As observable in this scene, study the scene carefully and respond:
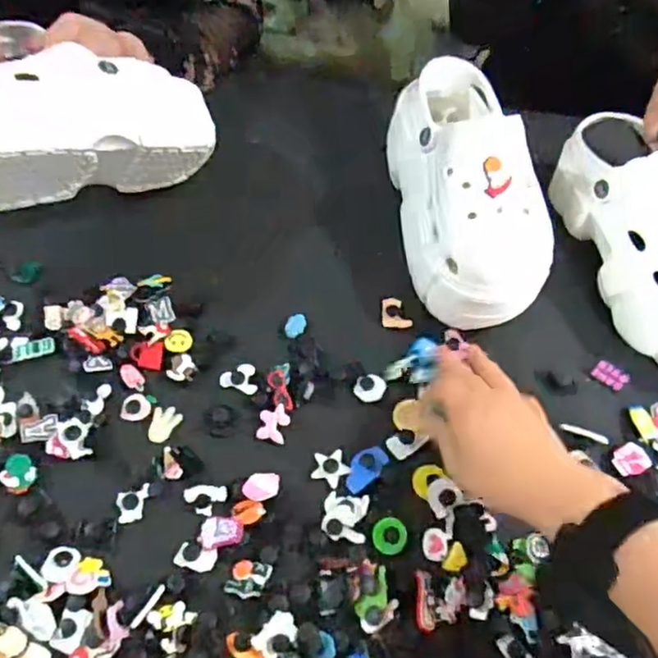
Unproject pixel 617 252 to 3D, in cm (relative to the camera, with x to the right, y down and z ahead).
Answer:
(23.4, -6.2, 51.6)

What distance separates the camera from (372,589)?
0.411 meters

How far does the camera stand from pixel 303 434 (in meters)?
0.477

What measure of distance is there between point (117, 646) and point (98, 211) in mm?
353

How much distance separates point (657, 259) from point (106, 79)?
1.491 ft

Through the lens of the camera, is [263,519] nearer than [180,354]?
Yes

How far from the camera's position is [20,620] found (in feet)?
1.324

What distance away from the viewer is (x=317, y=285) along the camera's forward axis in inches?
21.23

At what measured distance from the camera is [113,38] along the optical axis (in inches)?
21.21

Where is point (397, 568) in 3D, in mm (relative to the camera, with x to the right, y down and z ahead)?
(45, 159, 421)

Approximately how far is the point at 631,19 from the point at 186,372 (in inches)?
18.93

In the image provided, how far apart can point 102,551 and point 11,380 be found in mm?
166

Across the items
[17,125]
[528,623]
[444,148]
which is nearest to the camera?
[528,623]

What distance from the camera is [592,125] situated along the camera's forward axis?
56.2 cm

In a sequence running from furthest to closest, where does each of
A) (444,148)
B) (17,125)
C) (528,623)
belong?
(444,148)
(17,125)
(528,623)

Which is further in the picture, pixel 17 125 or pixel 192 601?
pixel 17 125

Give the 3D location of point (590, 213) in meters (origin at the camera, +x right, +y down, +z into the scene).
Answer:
(0.222, -0.098, 0.540)

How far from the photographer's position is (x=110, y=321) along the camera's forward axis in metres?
0.523

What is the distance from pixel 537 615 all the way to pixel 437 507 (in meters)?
0.091

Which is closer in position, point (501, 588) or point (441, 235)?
point (501, 588)

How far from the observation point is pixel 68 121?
485 mm

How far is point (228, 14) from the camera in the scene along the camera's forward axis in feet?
2.366

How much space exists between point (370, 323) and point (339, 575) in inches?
7.99
